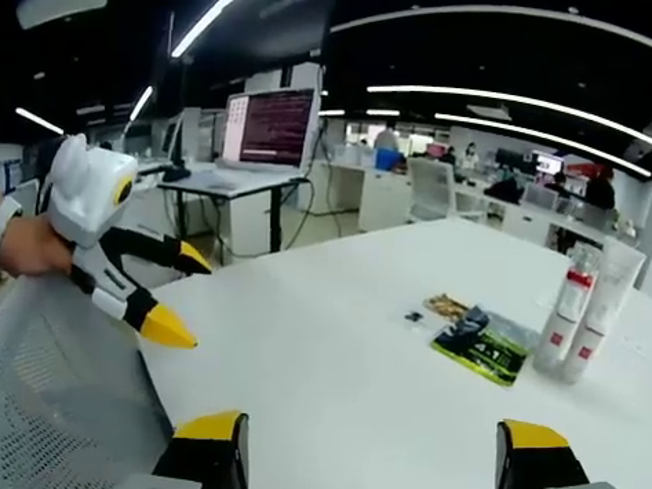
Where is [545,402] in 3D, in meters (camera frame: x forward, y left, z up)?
(0.217, -0.238, -0.168)

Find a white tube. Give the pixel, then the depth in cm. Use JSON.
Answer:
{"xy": [609, 281], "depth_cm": 21.4}

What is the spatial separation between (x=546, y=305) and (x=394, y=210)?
2448mm

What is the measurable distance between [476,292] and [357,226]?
10.159 ft

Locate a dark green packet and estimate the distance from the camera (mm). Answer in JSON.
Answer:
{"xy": [483, 339], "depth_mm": 327}

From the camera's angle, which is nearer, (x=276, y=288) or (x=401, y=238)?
(x=276, y=288)

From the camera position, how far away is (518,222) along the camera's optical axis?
1997mm

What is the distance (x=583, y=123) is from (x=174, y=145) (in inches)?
229.98

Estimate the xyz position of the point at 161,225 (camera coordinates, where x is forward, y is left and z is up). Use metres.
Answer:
(1.563, 0.992, 0.148)

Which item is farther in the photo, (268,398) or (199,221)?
(199,221)

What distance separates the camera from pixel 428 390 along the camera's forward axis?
9.97 inches

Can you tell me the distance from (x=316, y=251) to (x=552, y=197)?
310.6cm

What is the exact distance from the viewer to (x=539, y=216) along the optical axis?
1.875m

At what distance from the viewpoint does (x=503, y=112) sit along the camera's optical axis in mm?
4354

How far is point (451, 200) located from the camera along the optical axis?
1830mm

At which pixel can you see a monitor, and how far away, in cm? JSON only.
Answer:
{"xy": [270, 127], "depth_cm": 75.7}

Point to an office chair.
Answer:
(44, 411)

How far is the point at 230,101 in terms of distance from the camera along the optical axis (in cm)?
82.0

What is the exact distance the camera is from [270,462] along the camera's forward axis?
0.175m

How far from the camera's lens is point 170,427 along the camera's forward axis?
19.3 centimetres

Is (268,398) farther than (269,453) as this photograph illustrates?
Yes
